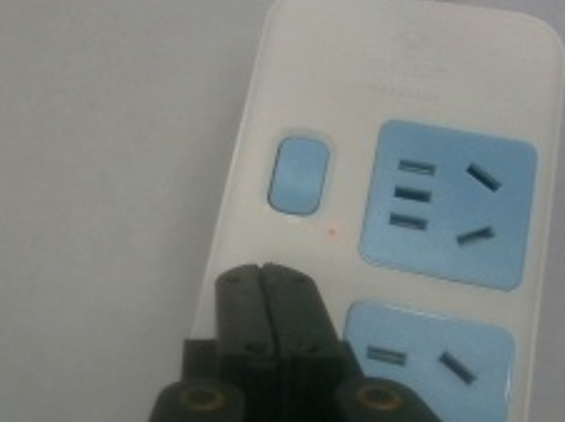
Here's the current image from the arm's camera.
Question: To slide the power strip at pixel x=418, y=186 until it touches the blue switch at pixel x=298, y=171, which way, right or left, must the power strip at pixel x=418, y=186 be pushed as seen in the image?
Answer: Left

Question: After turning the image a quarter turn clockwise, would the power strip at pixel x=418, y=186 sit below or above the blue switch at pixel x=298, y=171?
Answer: Below

